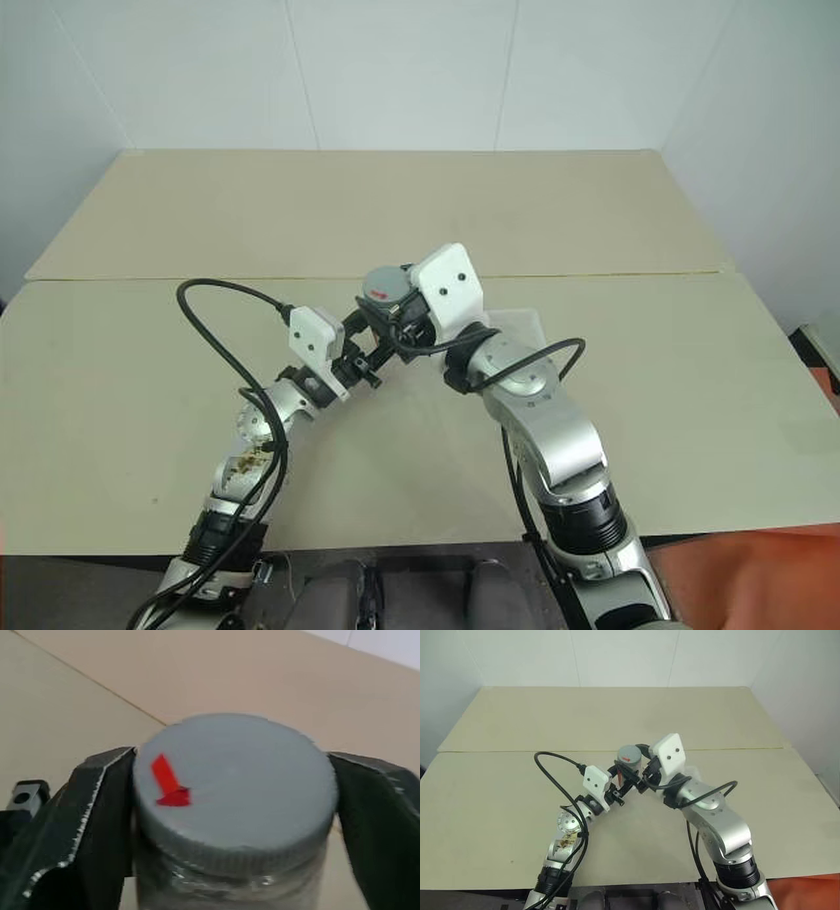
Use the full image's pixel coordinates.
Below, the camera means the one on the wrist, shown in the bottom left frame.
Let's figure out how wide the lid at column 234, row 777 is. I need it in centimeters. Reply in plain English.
Something like 4.1 cm.
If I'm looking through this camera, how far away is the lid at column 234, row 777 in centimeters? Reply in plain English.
Estimated at 8.5 cm.
